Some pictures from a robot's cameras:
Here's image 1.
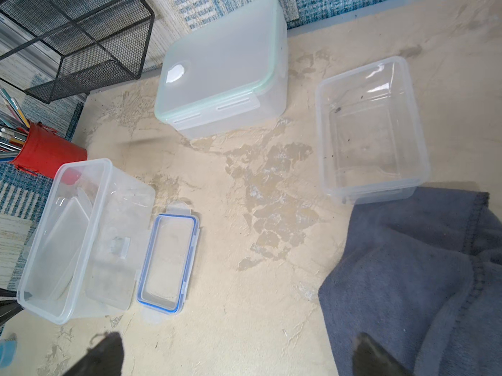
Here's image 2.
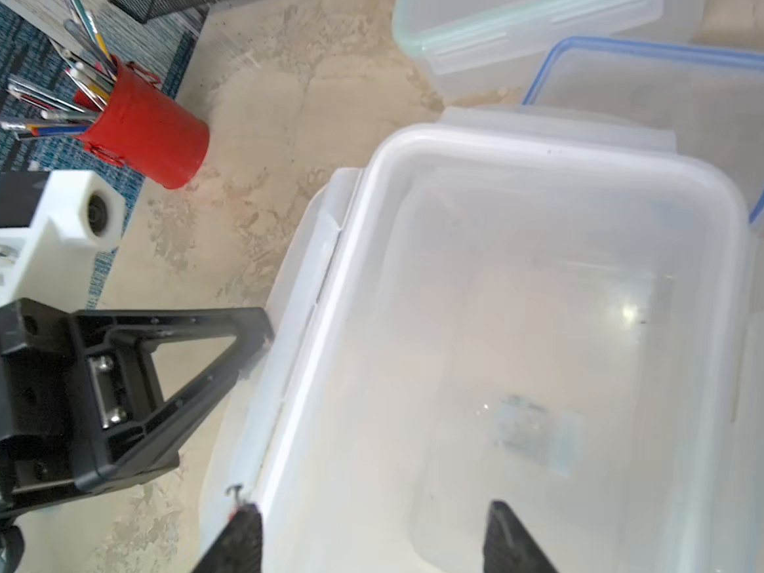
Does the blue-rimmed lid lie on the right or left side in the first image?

left

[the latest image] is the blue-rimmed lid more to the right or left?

right

